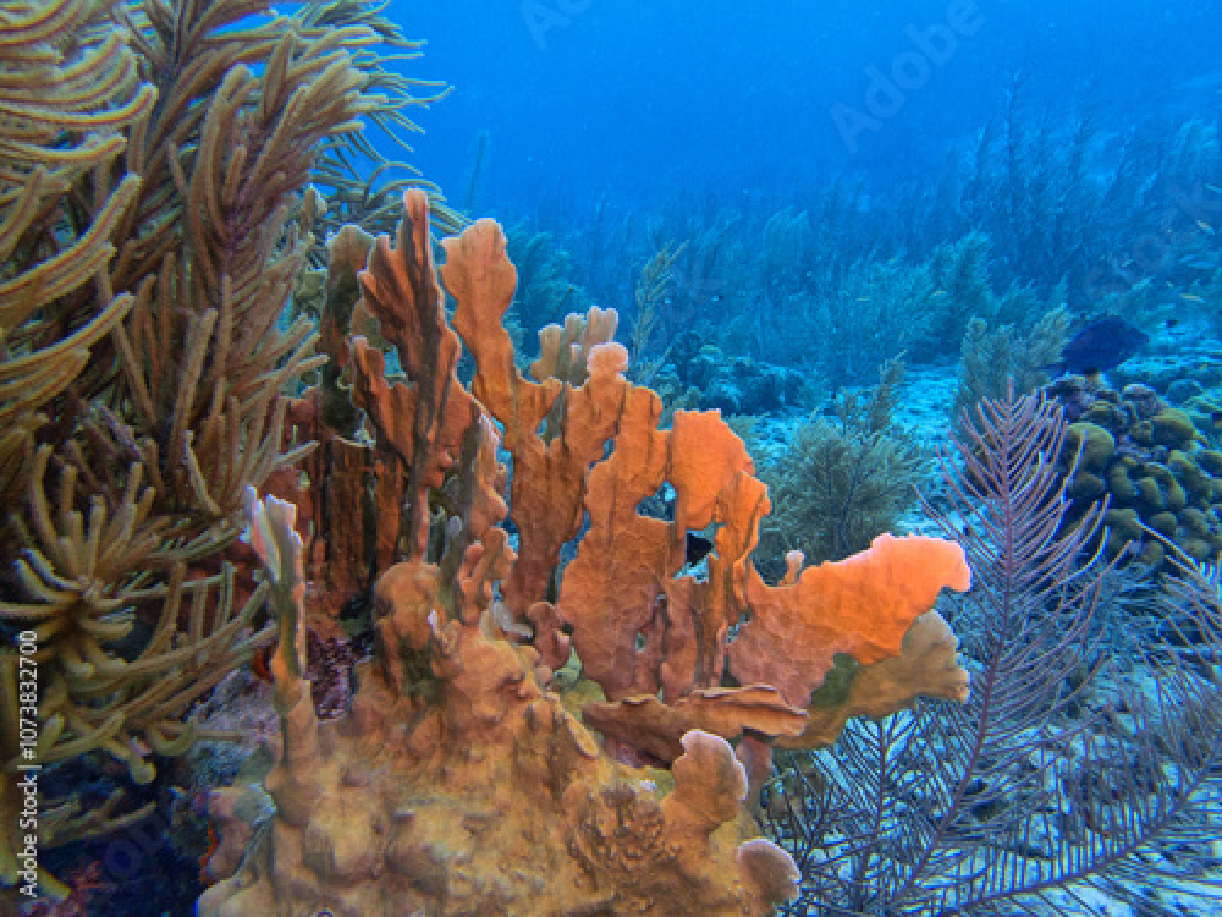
Is it the small fish at x=1101, y=346 or pixel x=775, y=392 that's closer to the camera?
(A) pixel x=775, y=392
(B) the small fish at x=1101, y=346
=> B
depth of pixel x=336, y=524
(A) 21.0 inches
(B) 9.6 inches
=> A
the camera and pixel x=868, y=592 less than 8.2 inches apart?
(A) No
(B) Yes
=> A
Can you estimate how far the small fish at x=1101, y=346 is from pixel x=775, y=392?
(A) 43.6 inches
(B) 28.7 inches
(C) 100.5 inches
(D) 66.2 inches
=> B
Can you tell how far pixel x=1003, y=681 is from the camera?
(A) 83.8 inches
(B) 40.8 inches
(C) 19.9 inches
=> C
How much distance lies between pixel x=336, y=524 and pixel x=868, y=592, point to point?
(A) 14.4 inches
(B) 9.4 inches
=> A
